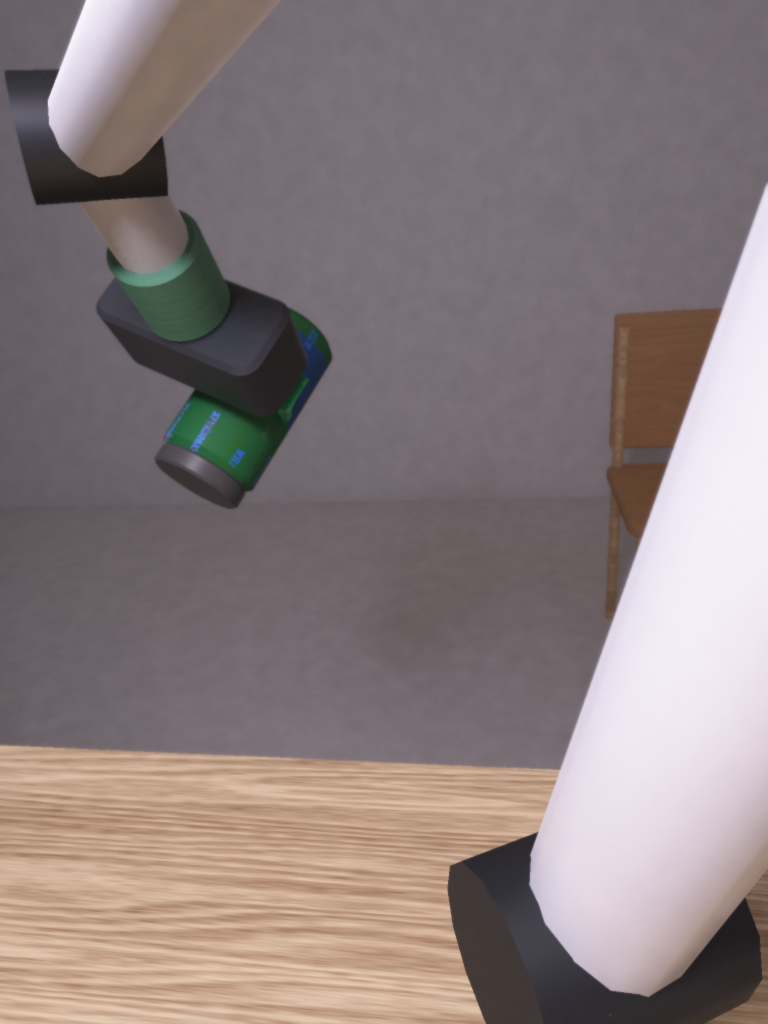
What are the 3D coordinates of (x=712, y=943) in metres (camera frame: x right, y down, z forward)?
(0.078, 0.103, 0.177)

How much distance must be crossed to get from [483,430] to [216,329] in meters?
2.532

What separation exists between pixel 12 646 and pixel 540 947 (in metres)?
2.381

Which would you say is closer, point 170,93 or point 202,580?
point 170,93

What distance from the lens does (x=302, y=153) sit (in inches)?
103.46

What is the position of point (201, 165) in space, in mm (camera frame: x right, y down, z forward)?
(-661, -1255, 2690)

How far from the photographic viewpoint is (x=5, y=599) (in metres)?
2.522

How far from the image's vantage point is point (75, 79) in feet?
0.867

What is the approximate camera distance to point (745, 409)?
0.087 metres

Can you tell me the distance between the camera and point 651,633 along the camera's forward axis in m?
0.113

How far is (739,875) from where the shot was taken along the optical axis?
5.18 inches

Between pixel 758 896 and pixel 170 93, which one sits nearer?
pixel 170 93

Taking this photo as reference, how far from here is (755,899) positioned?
0.330 metres

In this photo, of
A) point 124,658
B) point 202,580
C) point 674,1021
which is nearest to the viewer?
point 674,1021

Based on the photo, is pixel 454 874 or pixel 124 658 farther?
pixel 124 658

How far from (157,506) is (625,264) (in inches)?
83.44

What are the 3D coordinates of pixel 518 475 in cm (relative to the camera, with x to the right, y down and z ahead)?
(54.0, -14.6, 298.1)

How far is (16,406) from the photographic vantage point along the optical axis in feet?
10.401

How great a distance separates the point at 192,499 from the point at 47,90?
117.91 inches

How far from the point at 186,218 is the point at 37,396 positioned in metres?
3.061

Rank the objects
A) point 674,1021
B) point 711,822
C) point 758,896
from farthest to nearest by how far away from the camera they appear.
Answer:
point 758,896
point 674,1021
point 711,822

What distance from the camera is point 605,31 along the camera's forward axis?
236.6 centimetres

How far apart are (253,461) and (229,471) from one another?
0.020m
